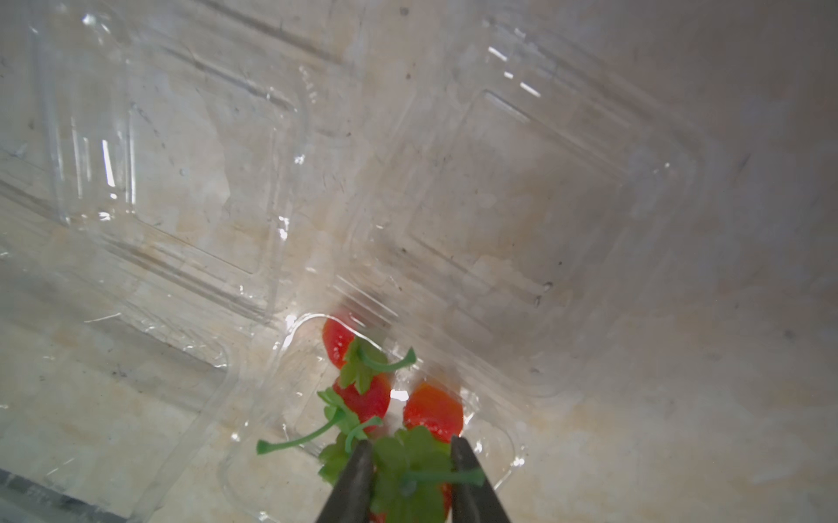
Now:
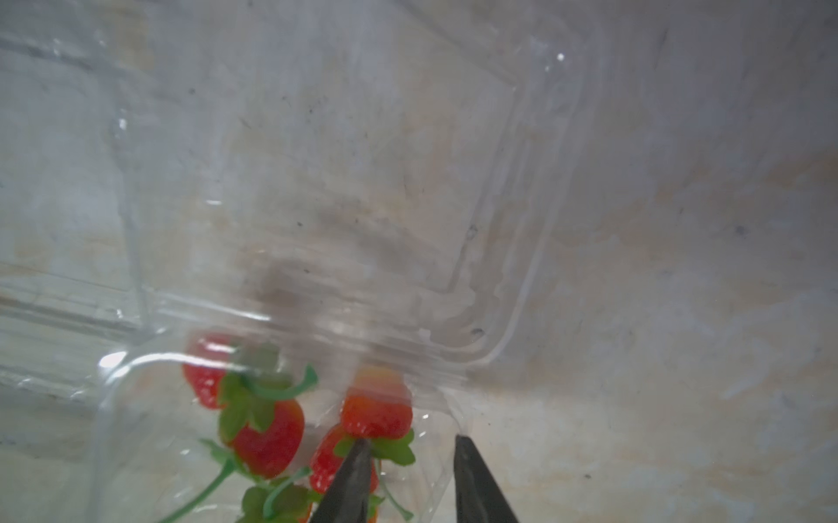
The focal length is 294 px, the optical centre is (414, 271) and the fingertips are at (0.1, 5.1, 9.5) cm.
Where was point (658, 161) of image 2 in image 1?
[726, 261]
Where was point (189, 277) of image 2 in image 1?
[305, 272]
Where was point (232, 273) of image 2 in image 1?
[338, 277]
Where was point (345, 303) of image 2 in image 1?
[429, 321]
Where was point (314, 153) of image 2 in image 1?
[430, 197]
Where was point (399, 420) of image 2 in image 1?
[452, 423]
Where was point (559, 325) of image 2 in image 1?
[608, 382]
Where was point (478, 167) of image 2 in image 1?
[566, 235]
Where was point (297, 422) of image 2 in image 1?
[385, 397]
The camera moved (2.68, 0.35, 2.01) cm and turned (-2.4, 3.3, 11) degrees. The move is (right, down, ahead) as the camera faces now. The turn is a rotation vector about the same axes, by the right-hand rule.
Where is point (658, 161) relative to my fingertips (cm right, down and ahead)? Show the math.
In image 1: (726, 261)
Lens distortion: small, but non-square pixels can throw off triangulation
Estimated depth ≈ 9.4 cm
Right of the camera ≈ 7.9 cm
Down from the camera ≈ -3.3 cm
Offset = (right, down, depth) − fingertips = (7.9, -3.3, 9.4) − (0.1, 5.1, 9.5) = (7.8, -8.4, -0.1) cm
Would the fingertips close on that exact spot? no
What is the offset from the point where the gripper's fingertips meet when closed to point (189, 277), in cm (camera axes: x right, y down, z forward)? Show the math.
In image 1: (305, 272)
Lens distortion: small
Without the rotation = (305, 272) rotated by (2.4, -3.3, -11) degrees = (287, 283)
Parallax in x = 287 − 189 = 98 px
Pixels from centre = 287 − 414 = -127 px
Depth = (focal length × move right − pixels from centre × move ahead) / parallax = (294 × 2.68 − (-127) × 2.01) / 98 = (787.92 − (-255.27)) / 98 = 1043.19 / 98 = 10.6 cm
Right of the camera = (x − centre x) × depth / focal length = (189 − 414) × 10.6 / 294 = -8.1 cm
Down from the camera = (y − centre y) × depth / focal length = (277 − 271) × 10.6 / 294 = 0.2 cm
Offset = (right, down, depth) − fingertips = (-8.1, 0.2, 10.6) − (0.1, 5.1, 9.5) = (-8.2, -4.9, 1.1) cm
Would the fingertips close on that exact spot? no
